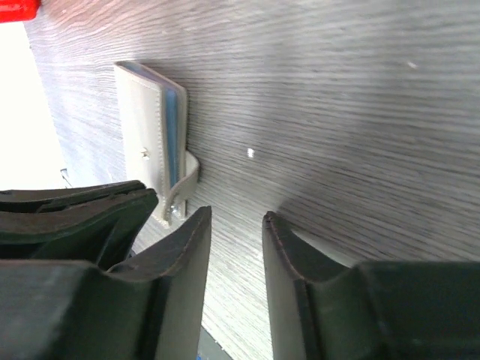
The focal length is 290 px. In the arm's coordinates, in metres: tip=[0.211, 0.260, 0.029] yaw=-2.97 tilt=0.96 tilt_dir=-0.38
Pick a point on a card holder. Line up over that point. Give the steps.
Card holder: at (152, 101)
Going straight down, the gripper lands at: (256, 206)
Offset right in the image ~ -0.068 m
Offset up in the image ~ 0.047 m
Image right, in the arm's axes = (cos(yaw), sin(yaw)) = (cos(-2.97), sin(-2.97)) = (-0.985, -0.171)
Image up, in the arm's axes = (-sin(yaw), cos(yaw)) = (0.171, -0.985)
Move = offset right * image right + offset up * image up = -0.068 * (-0.985, -0.171) + 0.047 * (0.171, -0.985) = (0.075, -0.035) m
Target = tip + move = (0.211, 0.260) + (0.075, -0.035) = (0.286, 0.225) m
Length of the move = sqrt(0.075**2 + (-0.035)**2) = 0.083 m
Lined up before moving (within 0.02 m)? 0.083 >= 0.02, so no
